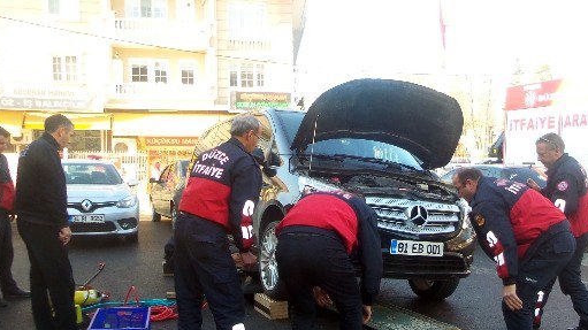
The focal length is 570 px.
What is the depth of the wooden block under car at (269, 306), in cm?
541.0
